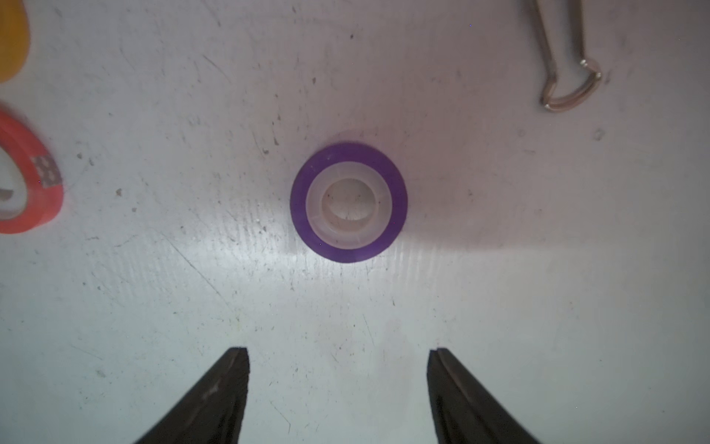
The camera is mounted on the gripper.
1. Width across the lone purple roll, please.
55 mm
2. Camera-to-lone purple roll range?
112 mm
